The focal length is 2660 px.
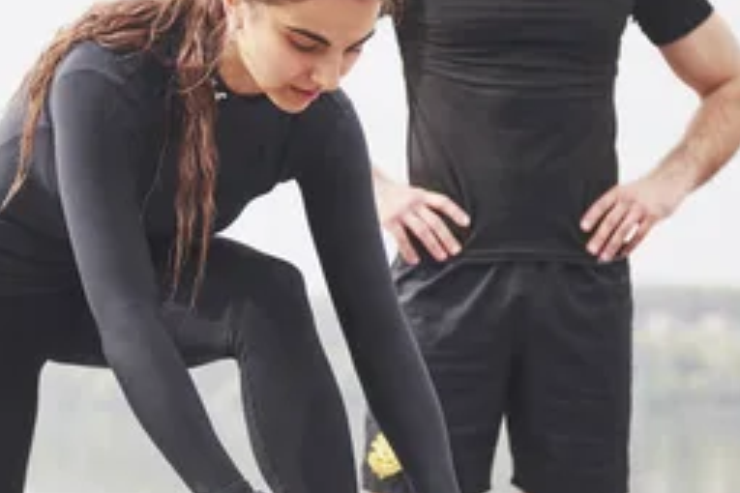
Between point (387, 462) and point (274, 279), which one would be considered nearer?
point (274, 279)

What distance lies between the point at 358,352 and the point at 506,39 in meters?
1.00

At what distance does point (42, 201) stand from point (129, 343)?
0.39 meters

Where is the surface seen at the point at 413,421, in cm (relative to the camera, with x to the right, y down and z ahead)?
(4, 16, 247)

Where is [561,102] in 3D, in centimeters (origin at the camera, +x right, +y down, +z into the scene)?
(25, -19, 345)

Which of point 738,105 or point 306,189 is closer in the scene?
point 306,189

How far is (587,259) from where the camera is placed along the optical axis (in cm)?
348

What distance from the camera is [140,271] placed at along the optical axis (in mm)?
2355

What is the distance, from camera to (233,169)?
2.55 m

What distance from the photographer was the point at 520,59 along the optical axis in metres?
3.43

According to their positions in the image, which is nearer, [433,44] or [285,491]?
[285,491]

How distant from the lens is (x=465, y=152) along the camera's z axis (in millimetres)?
3444

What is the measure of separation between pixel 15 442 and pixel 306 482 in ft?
1.47

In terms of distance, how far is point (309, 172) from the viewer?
2546 mm

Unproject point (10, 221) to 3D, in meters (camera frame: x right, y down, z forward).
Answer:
(-0.36, -0.02, 2.68)

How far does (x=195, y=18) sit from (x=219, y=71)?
2.2 inches

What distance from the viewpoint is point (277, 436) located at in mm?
2449

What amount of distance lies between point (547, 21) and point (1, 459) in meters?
1.05

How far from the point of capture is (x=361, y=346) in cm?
251

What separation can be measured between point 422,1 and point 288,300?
101 cm

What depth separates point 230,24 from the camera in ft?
8.04
